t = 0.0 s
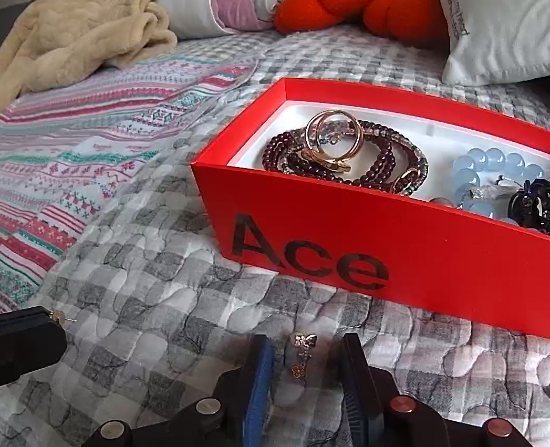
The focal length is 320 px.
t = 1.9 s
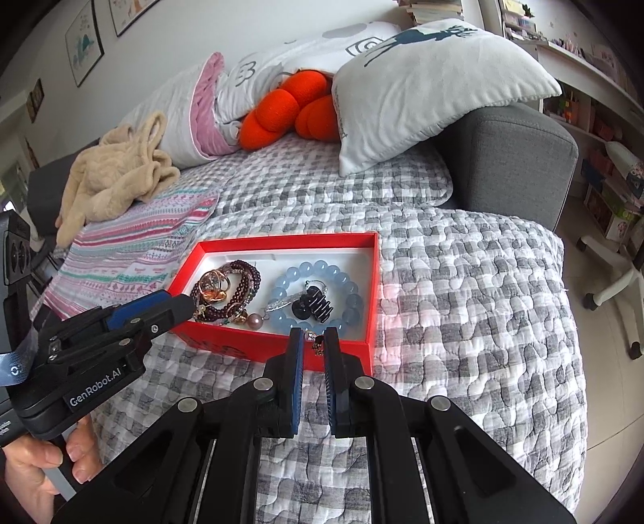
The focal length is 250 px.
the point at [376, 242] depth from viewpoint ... 7.0 inches
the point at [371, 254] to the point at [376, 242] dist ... 0.6 inches
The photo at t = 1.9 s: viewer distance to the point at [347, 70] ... 14.6 inches
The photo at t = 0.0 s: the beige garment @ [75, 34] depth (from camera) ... 27.4 inches
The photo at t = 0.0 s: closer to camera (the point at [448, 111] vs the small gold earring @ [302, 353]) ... the small gold earring @ [302, 353]
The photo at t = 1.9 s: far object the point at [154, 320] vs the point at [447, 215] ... the point at [447, 215]
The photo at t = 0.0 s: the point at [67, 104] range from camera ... 23.5 inches
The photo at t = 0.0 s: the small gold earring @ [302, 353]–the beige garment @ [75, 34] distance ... 41.1 inches
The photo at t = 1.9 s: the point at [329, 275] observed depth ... 7.4 inches
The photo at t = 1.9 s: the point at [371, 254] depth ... 7.5 inches
